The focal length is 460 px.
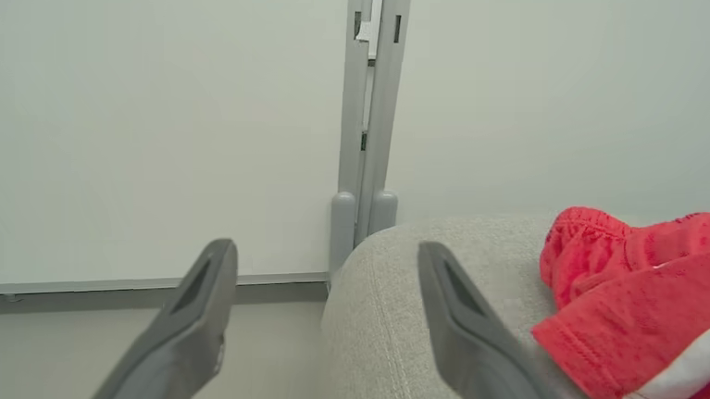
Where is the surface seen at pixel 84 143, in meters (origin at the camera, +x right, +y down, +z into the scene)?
(-0.384, -0.081, 0.614)

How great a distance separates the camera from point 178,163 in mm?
654

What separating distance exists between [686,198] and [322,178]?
2.177ft

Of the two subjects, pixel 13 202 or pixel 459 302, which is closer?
pixel 459 302

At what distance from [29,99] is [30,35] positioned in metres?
0.085

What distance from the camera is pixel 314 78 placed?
64.0 cm

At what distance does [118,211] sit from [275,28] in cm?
36.4

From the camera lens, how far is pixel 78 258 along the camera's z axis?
0.692m

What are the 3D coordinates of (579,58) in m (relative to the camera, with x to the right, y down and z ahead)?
(0.327, -0.205, 0.698)

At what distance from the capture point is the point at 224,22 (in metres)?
0.584

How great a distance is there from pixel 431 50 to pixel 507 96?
14.2cm

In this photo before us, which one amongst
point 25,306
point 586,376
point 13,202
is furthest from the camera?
point 25,306

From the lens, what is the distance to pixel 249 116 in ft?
2.116

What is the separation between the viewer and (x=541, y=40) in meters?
0.676

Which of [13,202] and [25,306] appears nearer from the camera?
[13,202]

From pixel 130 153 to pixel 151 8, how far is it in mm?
202

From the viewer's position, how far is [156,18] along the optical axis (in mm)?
565

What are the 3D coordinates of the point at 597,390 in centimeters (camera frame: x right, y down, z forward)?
(12.7, 10.0, 24.3)

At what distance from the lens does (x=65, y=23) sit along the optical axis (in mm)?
544

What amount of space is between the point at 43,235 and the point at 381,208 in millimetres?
539

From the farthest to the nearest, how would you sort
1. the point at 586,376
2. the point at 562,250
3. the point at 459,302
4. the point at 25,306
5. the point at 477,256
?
the point at 25,306, the point at 477,256, the point at 562,250, the point at 586,376, the point at 459,302

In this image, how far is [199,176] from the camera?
26.38 inches

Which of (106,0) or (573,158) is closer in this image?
(106,0)
